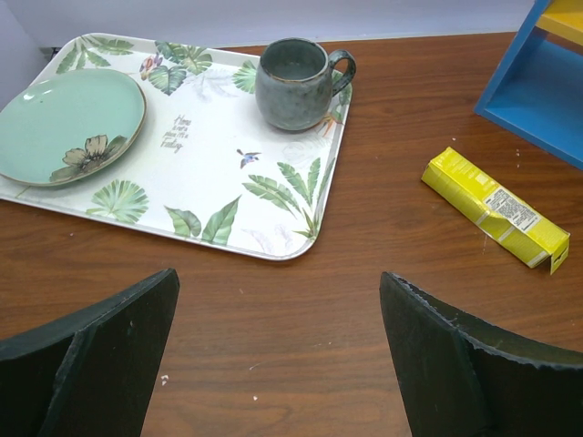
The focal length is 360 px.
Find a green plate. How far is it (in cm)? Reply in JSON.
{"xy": [71, 123], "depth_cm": 46.6}
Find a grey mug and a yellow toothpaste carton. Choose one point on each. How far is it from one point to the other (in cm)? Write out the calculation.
Grey mug: at (296, 90), depth ≈ 39.6 cm
Yellow toothpaste carton: at (511, 222), depth ≈ 37.2 cm
Difference across the image ≈ 27.1 cm
Depth difference = 39.6 − 37.2 = 2.4 cm
Straight-line distance = √(difference across the image² + depth difference²) = √(27.1² + 2.4²) = 27.2 cm
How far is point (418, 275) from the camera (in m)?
0.380
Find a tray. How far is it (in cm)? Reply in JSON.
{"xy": [185, 186], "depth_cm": 42.8}
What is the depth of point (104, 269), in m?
0.385
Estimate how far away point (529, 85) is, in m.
0.502
